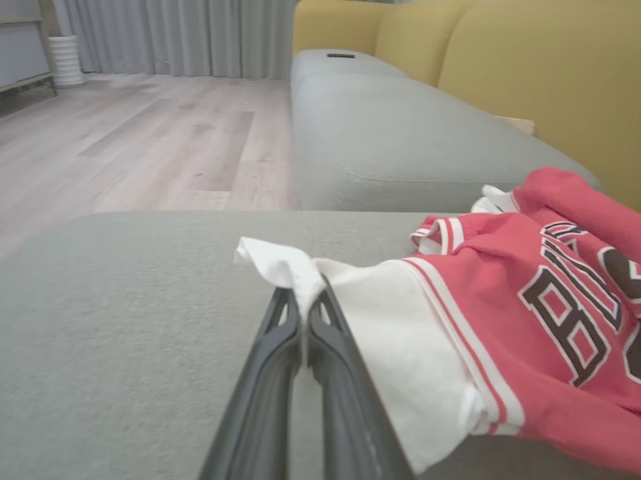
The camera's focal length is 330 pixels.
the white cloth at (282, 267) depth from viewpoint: 102 millimeters.
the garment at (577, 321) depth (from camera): 167 millimeters.
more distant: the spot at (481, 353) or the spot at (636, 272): The spot at (636, 272).
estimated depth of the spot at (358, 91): 1028 millimeters.
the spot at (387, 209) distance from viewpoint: 573 millimeters.
